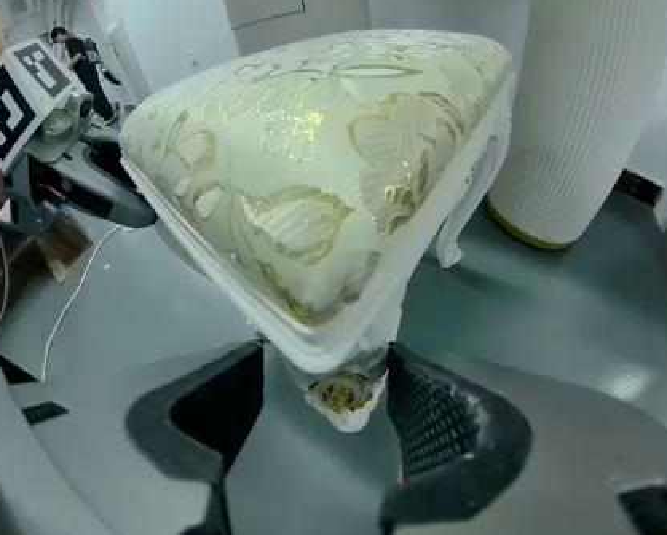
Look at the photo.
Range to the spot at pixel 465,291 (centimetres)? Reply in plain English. From where the picture was taken, the spot at pixel 465,291 is about 40.4 centimetres away.
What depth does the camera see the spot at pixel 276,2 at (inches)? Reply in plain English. The spot at pixel 276,2 is at a depth of 12.6 inches.
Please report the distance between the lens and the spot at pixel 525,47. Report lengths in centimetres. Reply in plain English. Measured from the camera, the spot at pixel 525,47 is 27.6 centimetres away.
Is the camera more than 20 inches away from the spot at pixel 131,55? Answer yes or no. yes
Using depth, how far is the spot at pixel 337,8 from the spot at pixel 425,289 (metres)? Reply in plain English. distance from the spot at pixel 337,8 to the spot at pixel 425,289 is roughly 0.640 metres
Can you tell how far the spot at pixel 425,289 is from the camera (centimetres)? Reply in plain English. Relative to the camera, the spot at pixel 425,289 sits at a depth of 41.9 centimetres.
